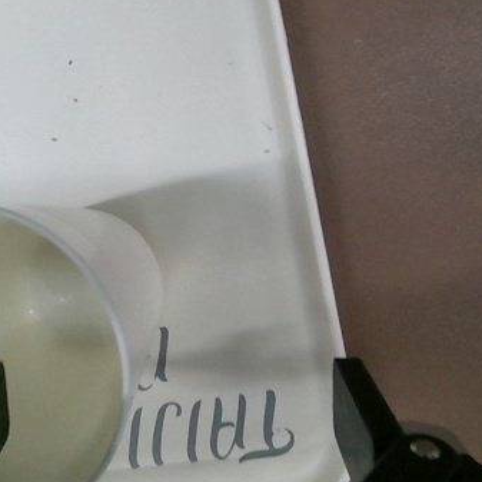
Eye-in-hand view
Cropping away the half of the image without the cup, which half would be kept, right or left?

Left

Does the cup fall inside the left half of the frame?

Yes

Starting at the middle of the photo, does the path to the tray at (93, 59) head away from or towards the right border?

Away from

